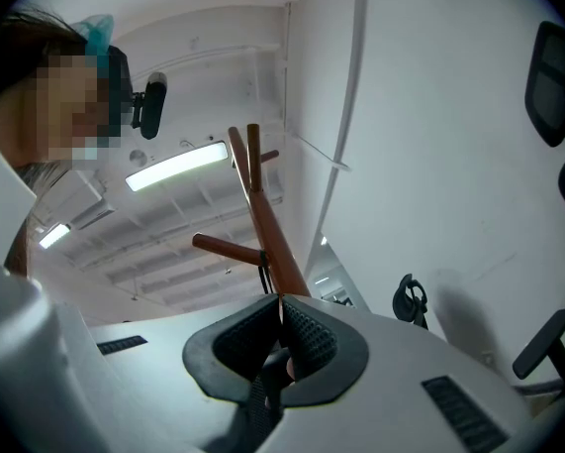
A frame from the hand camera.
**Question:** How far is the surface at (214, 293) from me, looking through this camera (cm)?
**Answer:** 500.1 centimetres.

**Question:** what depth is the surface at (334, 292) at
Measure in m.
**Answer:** 4.259 metres.

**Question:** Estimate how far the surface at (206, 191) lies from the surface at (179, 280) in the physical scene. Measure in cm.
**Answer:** 325.3 centimetres.

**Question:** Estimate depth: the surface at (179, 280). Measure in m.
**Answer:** 3.796 metres.

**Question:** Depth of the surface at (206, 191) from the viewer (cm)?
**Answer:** 214.1 centimetres.

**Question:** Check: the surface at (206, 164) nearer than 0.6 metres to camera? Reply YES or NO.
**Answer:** NO.

